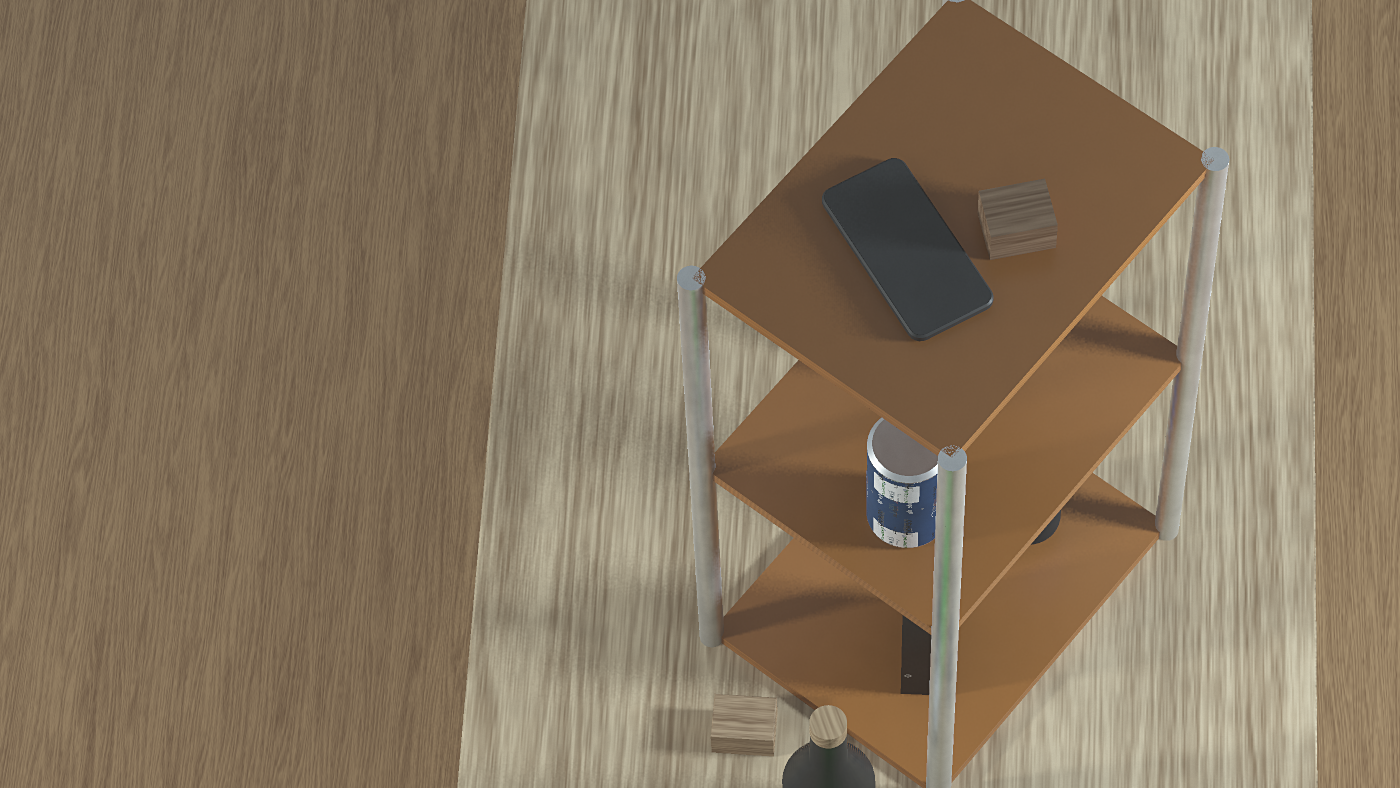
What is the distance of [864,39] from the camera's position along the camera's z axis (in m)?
4.41

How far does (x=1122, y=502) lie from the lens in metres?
4.15

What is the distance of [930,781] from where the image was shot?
13.074 ft

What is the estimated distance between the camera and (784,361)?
424.5 cm

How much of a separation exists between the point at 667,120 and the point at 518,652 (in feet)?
1.83

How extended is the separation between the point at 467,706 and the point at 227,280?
4.022 feet

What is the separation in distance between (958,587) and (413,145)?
1756mm

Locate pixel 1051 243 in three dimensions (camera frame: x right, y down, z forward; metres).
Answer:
(0.266, -0.114, 3.561)

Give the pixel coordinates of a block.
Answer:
(1017, 219)

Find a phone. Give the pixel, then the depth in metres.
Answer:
(907, 249), 3.562 metres

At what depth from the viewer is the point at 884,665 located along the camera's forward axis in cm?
408.5

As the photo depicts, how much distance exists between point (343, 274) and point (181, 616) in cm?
44.6

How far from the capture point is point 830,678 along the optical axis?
13.386 feet

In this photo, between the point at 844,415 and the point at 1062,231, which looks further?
the point at 844,415

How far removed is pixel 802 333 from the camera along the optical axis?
11.611 ft

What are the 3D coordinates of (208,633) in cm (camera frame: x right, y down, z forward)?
(-52.1, 25.4, 499.9)

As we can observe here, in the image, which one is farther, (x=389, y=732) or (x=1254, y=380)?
(x=389, y=732)

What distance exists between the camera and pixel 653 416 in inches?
166.20

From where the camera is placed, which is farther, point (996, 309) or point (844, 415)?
point (844, 415)
